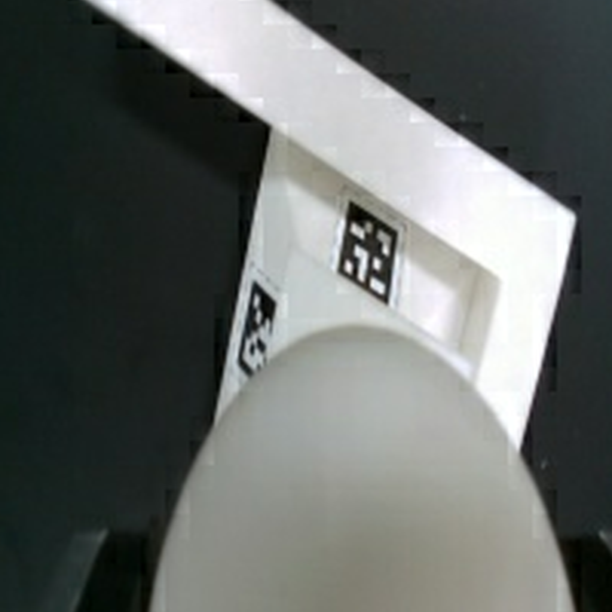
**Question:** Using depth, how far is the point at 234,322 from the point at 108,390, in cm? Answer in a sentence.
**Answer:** Between the point at 234,322 and the point at 108,390, the distance is 5.8 cm.

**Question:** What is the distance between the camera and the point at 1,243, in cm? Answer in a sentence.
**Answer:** From the viewpoint of this photo, the point at 1,243 is 20.1 cm away.

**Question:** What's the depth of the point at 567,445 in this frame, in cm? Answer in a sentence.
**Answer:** The image puts the point at 567,445 at a depth of 20.7 cm.

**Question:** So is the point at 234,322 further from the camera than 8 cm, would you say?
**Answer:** Yes.

